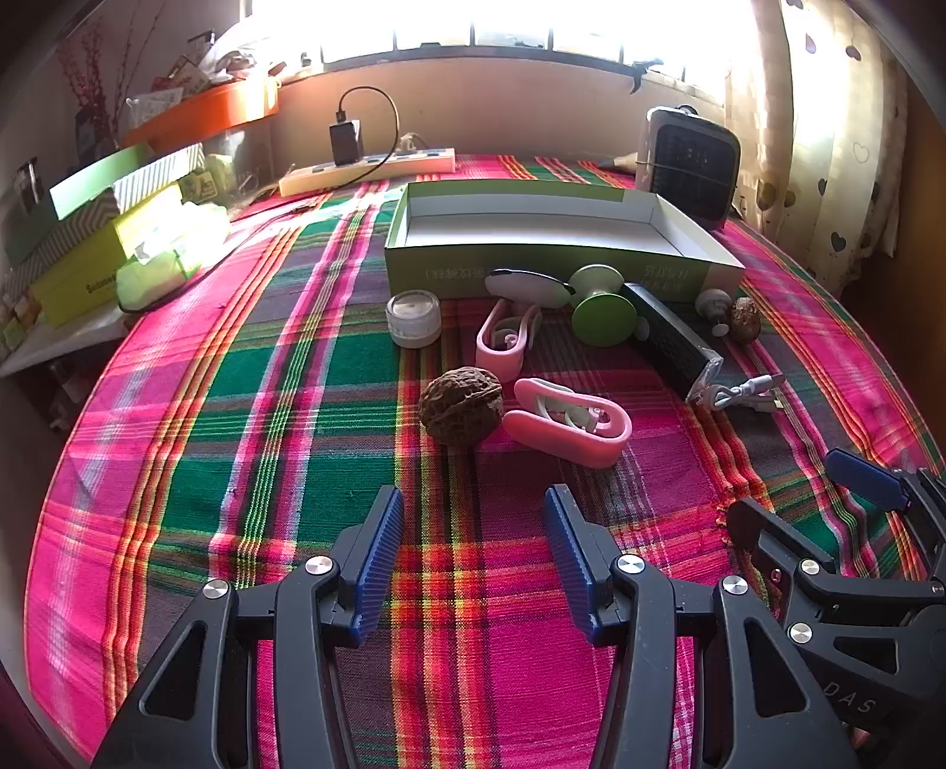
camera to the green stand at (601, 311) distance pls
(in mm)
It's roughly 166 mm from the lens.

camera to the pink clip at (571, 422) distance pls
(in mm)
It's roughly 133 mm from the lens.

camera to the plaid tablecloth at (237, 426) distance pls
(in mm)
It's roughly 150 mm from the lens.

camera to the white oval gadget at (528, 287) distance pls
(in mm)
It's roughly 170 mm from the lens.

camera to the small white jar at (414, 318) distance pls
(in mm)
It's roughly 169 mm from the lens.

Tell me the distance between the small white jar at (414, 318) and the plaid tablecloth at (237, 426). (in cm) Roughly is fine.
Estimated: 10 cm.

